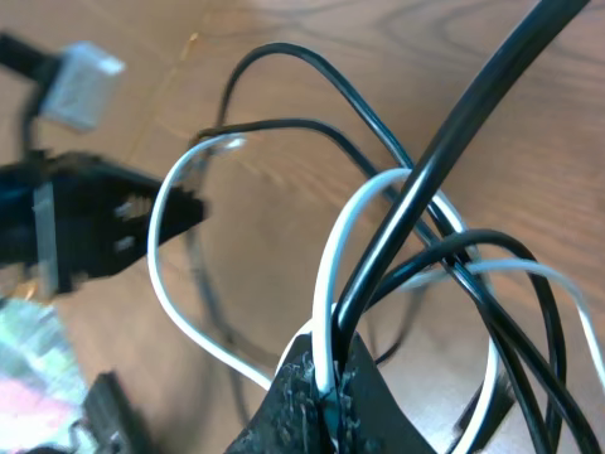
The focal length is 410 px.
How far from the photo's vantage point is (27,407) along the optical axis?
0.99 m

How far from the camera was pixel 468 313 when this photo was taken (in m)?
0.34

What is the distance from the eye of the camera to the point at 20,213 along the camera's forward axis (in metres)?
0.21

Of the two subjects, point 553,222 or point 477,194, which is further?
point 477,194

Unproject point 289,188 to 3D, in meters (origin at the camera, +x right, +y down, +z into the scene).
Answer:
(-0.016, -0.050, 0.533)

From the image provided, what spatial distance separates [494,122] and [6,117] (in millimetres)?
813

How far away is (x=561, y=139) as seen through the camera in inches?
13.24

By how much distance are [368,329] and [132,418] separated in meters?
0.39

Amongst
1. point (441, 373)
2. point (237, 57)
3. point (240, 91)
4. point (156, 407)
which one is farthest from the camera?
point (237, 57)

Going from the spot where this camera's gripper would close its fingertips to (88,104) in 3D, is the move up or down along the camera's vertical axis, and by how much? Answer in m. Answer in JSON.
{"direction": "up", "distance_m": 0.100}

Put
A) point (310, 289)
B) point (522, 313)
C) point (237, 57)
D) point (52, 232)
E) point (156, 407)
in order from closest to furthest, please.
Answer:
point (52, 232)
point (522, 313)
point (310, 289)
point (156, 407)
point (237, 57)

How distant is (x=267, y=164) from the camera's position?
1.903 feet

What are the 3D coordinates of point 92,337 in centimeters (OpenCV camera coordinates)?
(-37.2, 19.6, 73.7)

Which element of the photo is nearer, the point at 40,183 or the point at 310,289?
the point at 40,183

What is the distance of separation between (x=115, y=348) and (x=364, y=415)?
0.71m

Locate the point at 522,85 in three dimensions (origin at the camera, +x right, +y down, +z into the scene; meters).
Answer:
(0.207, -0.133, 0.374)

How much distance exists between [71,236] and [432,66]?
40.0 centimetres

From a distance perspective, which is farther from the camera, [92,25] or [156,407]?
[92,25]

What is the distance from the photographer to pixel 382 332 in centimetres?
38.4

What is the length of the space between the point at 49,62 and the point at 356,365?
0.22 m

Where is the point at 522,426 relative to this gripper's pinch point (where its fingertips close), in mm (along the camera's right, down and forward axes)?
(156, 110, 192)

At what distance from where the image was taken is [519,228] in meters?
0.33

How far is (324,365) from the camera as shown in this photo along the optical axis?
8.2cm

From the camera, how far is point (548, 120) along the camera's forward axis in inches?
13.69

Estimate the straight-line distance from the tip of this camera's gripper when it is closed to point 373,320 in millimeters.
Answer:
311

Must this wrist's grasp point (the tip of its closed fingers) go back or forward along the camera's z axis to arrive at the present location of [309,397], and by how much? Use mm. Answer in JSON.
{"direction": "back", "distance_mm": 22}
